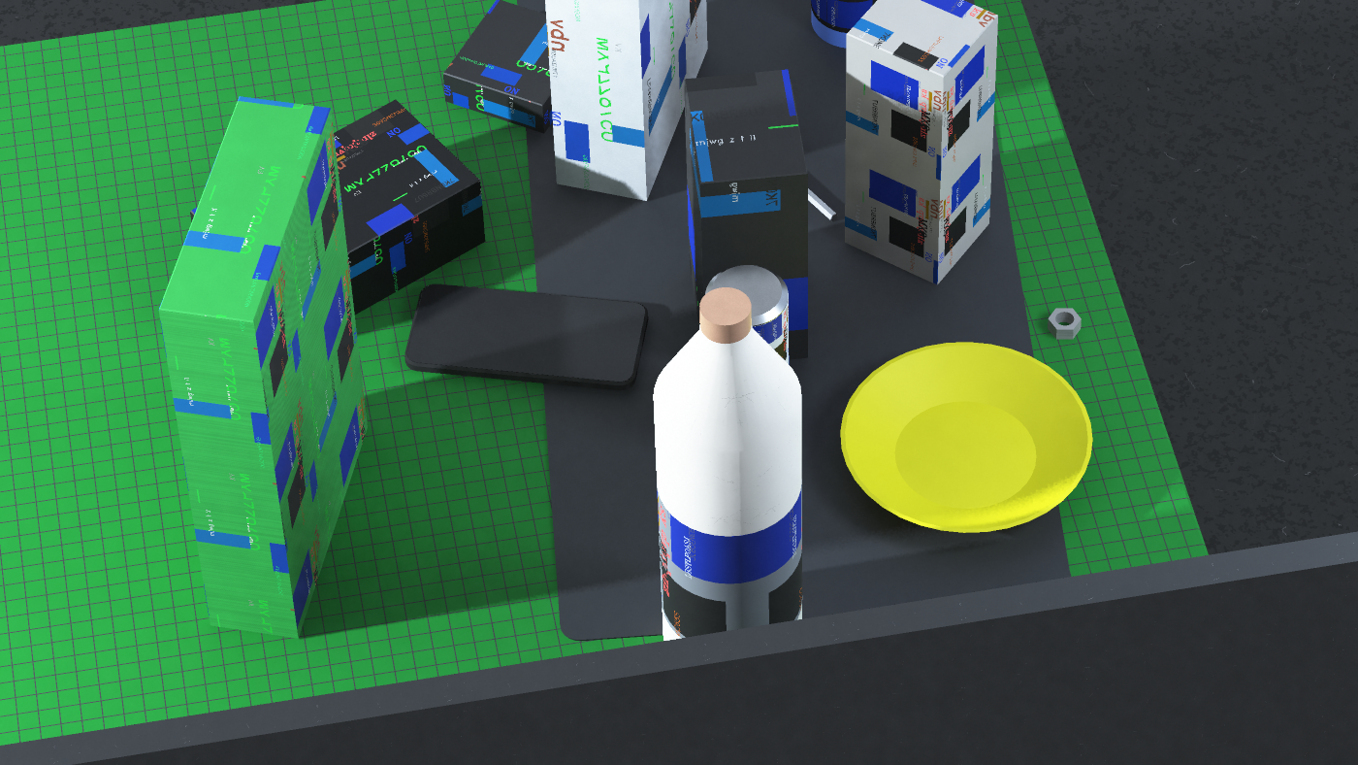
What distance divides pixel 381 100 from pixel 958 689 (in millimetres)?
883

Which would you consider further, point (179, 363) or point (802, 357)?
point (802, 357)

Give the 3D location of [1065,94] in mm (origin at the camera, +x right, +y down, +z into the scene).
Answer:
(348, -259, 3995)

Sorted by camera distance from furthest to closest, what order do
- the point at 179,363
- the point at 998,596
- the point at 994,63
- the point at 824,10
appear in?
the point at 824,10 > the point at 994,63 > the point at 179,363 > the point at 998,596

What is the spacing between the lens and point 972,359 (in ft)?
9.628

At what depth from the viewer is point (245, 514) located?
107.48 inches

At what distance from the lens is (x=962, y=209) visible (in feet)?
9.791

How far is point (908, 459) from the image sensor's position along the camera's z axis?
2896 millimetres

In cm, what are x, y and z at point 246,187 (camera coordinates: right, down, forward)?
(-25.9, -11.7, 266.4)

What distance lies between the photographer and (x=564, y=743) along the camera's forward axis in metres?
2.390

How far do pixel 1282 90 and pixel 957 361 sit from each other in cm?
114.4

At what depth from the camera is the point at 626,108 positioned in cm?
299.8

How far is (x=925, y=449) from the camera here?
2.902 meters

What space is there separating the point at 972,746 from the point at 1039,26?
1687 mm

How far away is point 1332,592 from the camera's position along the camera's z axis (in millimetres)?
2415

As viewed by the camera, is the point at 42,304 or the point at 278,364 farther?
the point at 42,304

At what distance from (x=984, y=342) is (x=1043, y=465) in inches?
4.70
